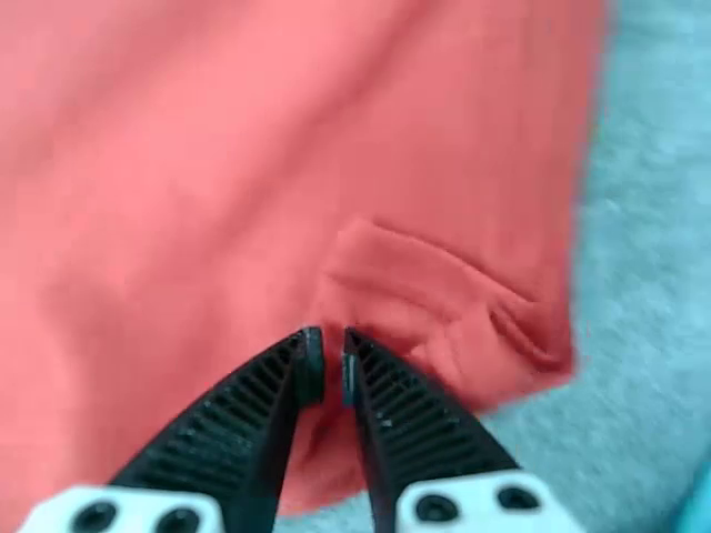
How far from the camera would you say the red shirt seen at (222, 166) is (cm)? About 13.6 centimeters.
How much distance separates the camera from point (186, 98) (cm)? Its depth is about 13.6 centimeters.
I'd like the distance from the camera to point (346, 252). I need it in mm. About 137 millimeters from the camera.
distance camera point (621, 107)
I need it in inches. Depth: 5.7 inches.
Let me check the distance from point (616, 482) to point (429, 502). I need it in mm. The distance is about 136 millimeters.
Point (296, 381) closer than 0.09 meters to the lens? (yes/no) no
